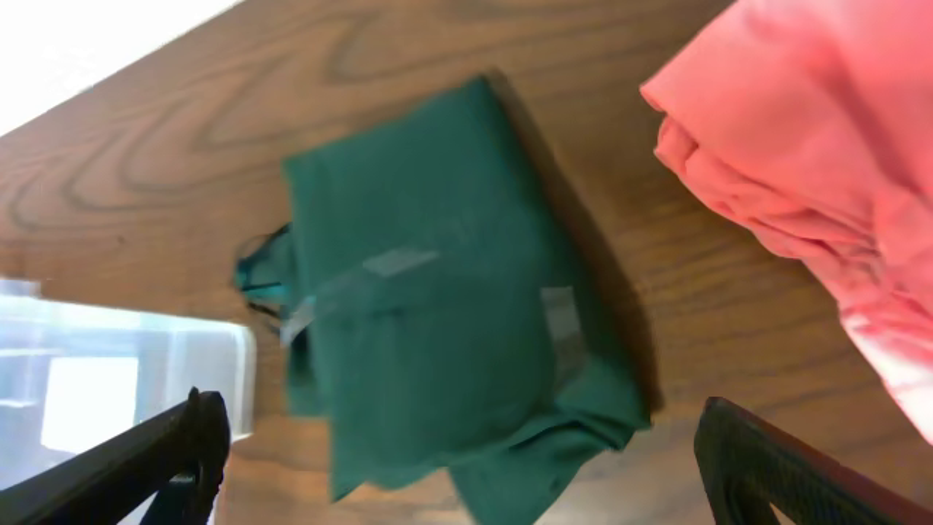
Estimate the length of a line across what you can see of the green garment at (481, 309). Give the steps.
Actual span ≈ 16.6 cm
Edges: (287, 394), (611, 254)
Span in pixels = √((611 - 287)² + (394 - 254)²) = 353 px
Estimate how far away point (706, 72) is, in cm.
15.7
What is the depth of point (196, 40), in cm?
36.8
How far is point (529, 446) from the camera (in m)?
0.188
